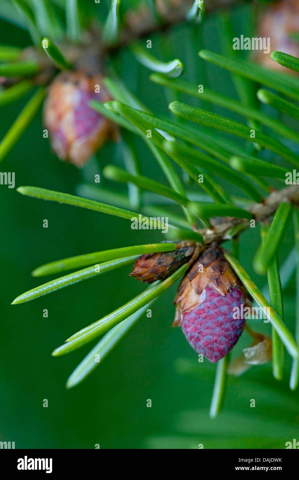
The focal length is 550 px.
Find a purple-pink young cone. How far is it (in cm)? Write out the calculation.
Position in the image: (214, 323)
Edge pixels: (200, 353), (235, 286)
Apparent size = √((235 − 200)² + (353 − 286)²) = 76 px
Actual size ≈ 1.0 cm
Depth = focal length × actual size / apparent size = 550 × 1.0 / 76 = 7.2 cm
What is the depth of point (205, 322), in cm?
7.3
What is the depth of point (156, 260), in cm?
7.3
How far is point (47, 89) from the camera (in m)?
0.101
